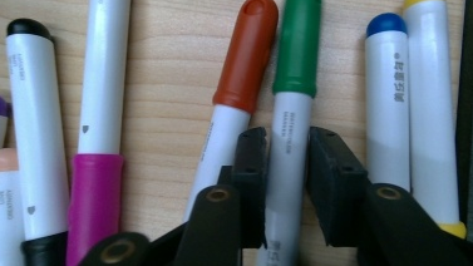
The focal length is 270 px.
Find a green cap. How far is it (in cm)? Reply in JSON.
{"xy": [297, 50], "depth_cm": 10.2}
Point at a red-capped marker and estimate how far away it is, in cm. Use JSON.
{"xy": [239, 80], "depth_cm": 10.4}
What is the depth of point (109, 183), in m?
0.10
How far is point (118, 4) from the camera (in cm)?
11.2
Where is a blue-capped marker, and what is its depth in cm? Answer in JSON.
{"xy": [387, 99], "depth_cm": 9.9}
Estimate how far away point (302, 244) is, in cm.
10.9
